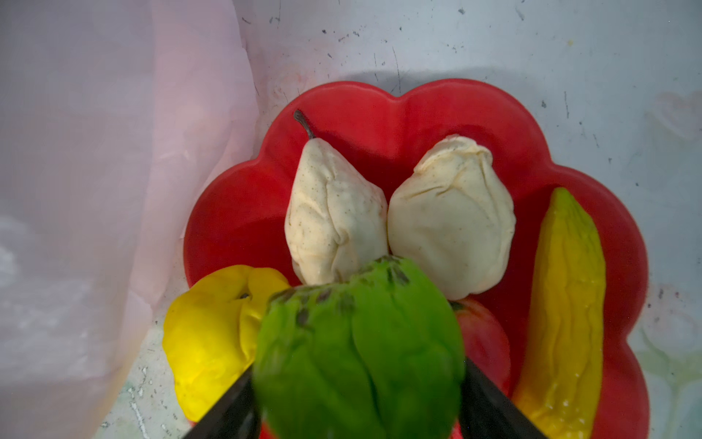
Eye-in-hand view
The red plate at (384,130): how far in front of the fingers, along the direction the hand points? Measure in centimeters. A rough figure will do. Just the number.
10
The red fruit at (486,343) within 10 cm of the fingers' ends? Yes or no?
Yes.
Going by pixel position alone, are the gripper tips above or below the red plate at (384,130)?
Below.
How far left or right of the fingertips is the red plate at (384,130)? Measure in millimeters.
right 18
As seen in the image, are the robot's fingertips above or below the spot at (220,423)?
Above.
